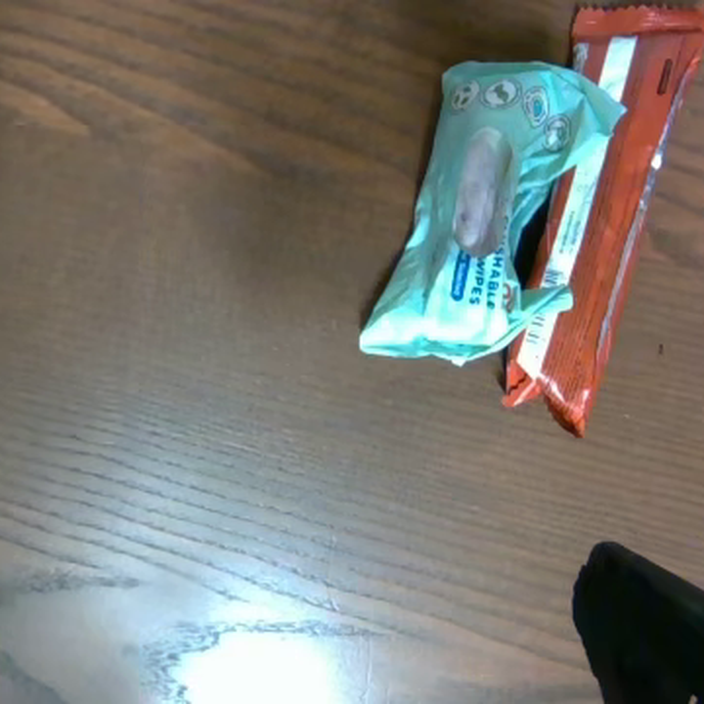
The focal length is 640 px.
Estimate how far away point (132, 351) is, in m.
0.269
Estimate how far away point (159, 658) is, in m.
0.275
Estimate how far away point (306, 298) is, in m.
0.268
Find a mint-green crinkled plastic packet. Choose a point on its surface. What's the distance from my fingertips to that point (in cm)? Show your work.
Where the fingertips would meet: pixel (262, 578), depth ≈ 9.5 cm
Mint-green crinkled plastic packet: pixel (527, 120), depth ≈ 22.0 cm
Ahead = object depth - fingertip depth = 22.0 - 9.5 = 12.5 cm
Right of the fingertips ≈ 9.1 cm
Down from the fingertips ≈ -11.5 cm
Straight-line distance = √(ahead² + right² + down²) = √(12.5² + 9.1² + (-11.5)²) = 19.3 cm
